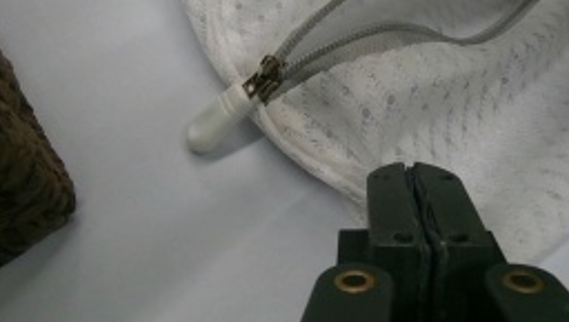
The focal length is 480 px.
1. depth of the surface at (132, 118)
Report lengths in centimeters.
Looks like 12.9 cm.
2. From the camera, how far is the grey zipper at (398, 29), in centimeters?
The depth is 13.4 cm.
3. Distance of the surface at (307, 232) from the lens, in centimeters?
Close to 11.0 cm.
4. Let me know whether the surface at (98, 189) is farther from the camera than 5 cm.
yes
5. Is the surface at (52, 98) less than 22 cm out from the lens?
yes
